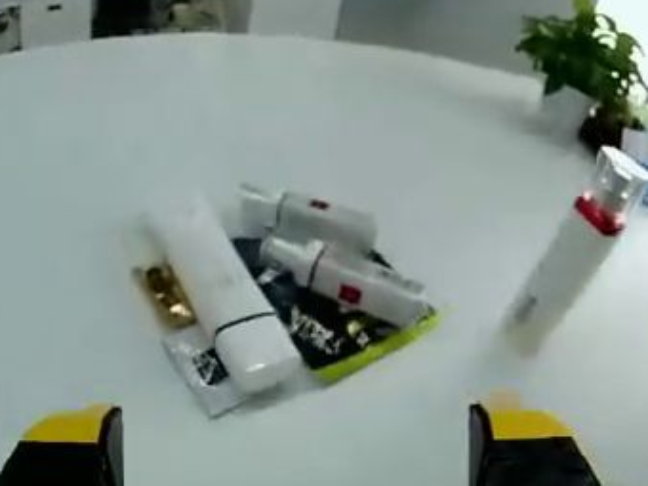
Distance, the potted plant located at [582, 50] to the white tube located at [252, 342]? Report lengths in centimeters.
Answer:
Somewhere around 99.0 cm.
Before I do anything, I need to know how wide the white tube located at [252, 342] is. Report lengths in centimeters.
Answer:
About 4.2 cm.
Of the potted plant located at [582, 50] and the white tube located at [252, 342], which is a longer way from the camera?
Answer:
It would be the potted plant.
